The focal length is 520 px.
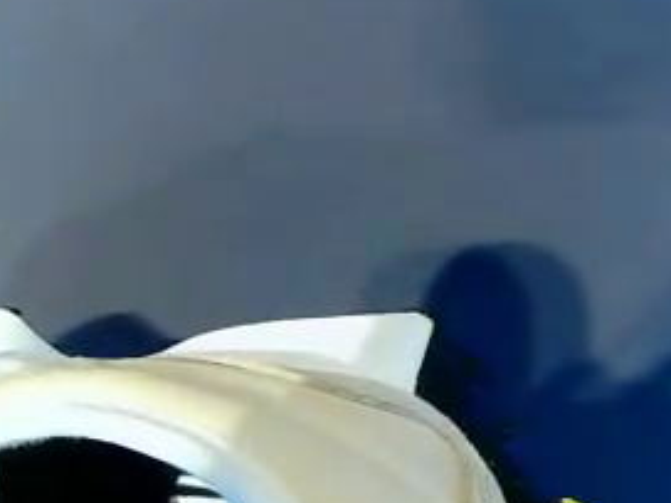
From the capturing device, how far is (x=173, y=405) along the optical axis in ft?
0.281

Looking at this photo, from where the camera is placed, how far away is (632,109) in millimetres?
204

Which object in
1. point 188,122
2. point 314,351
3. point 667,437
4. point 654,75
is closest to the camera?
point 314,351

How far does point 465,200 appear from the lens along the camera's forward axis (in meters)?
0.214

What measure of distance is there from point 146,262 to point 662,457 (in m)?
0.255

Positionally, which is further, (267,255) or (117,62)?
(117,62)

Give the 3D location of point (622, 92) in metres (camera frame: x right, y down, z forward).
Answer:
(0.126, -0.078, 0.206)

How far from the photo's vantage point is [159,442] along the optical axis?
8.4cm

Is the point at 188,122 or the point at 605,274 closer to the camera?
the point at 605,274

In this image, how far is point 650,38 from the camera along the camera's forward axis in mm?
207

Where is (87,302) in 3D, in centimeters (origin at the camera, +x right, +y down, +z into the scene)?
(-13.1, 2.1, 24.7)

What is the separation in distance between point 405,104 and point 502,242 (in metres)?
0.076

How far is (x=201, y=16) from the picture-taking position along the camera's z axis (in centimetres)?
25.7

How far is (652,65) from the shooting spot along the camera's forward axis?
0.673ft

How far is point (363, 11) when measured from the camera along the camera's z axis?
237 mm

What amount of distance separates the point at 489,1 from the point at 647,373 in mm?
191

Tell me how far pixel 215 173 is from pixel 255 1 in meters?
0.094

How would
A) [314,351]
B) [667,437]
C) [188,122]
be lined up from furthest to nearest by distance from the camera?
[188,122]
[667,437]
[314,351]

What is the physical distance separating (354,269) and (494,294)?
60mm

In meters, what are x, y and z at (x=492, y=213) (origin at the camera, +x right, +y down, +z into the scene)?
(0.065, -0.017, 0.211)

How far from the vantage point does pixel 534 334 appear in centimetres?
20.0

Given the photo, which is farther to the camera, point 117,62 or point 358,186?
point 117,62

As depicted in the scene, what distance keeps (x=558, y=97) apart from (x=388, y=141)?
0.079 meters
